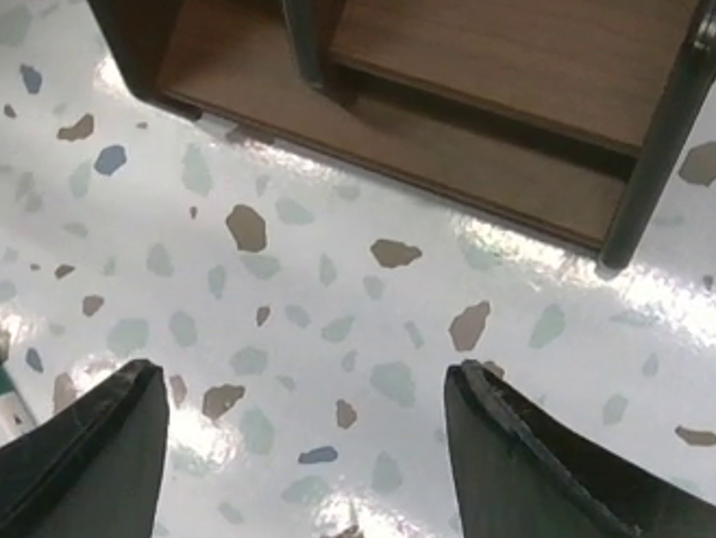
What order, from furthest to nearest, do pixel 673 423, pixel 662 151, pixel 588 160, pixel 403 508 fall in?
pixel 403 508 → pixel 673 423 → pixel 588 160 → pixel 662 151

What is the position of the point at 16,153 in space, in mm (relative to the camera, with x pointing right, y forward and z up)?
(-154, 378, 52)

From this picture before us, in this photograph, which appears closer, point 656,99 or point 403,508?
point 656,99

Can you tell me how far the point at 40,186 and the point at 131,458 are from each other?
0.938 feet

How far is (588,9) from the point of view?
0.23 metres

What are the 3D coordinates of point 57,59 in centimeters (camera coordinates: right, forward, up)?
(-13.4, 37.5, 9.3)

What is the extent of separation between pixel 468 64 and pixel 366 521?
18.0cm

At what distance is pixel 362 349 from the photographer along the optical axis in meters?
0.34

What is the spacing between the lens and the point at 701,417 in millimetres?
304

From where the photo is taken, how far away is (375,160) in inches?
11.48

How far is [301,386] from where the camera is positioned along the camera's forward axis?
1.115 ft

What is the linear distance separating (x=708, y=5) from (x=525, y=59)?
0.199 ft

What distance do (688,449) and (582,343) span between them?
5.1cm

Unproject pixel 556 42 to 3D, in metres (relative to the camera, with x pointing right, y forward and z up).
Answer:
(0.054, 0.236, 0.062)

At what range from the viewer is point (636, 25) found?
231 mm

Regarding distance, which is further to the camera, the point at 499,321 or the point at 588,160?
the point at 499,321

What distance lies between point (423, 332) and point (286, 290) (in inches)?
2.27

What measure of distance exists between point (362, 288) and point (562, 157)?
0.10 meters

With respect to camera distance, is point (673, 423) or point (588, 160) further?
point (673, 423)

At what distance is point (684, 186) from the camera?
1.015 feet

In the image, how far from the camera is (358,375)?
335 mm

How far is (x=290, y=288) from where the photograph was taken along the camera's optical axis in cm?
34.3

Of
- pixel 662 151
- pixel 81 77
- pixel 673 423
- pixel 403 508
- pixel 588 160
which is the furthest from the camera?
pixel 81 77
